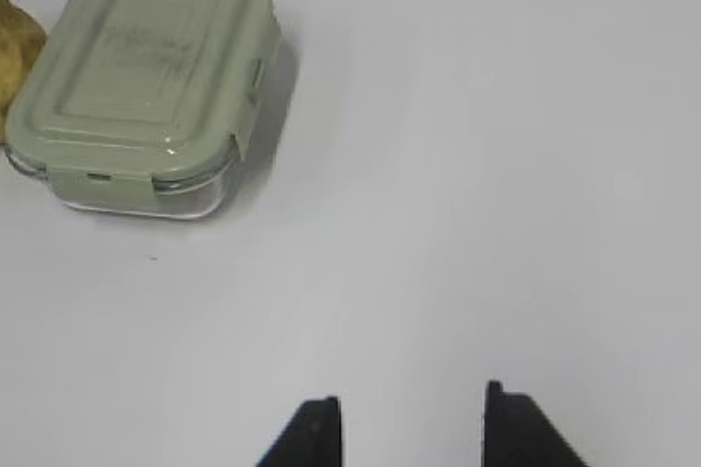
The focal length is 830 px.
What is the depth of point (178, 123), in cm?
36.8
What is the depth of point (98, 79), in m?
0.38
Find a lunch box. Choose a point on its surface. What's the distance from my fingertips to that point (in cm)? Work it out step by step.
Where the fingertips would meet: pixel (412, 451), depth ≈ 12.1 cm
Lunch box: pixel (144, 82), depth ≈ 38.3 cm
Ahead = object depth − fingertip depth = 38.3 − 12.1 = 26.2 cm
Right of the fingertips ≈ -12.5 cm
Down from the fingertips ≈ -11.4 cm
Distance = √(ahead² + right² + down²) = √(26.2² + (-12.5)² + (-11.4)²) = 31.2 cm
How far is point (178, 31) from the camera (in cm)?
40.2
